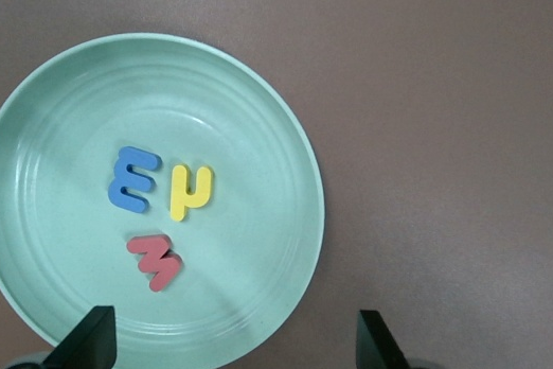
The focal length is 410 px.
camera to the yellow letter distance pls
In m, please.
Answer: 0.247 m
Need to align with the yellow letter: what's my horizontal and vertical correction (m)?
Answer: 0.038 m to the left, 0.039 m up
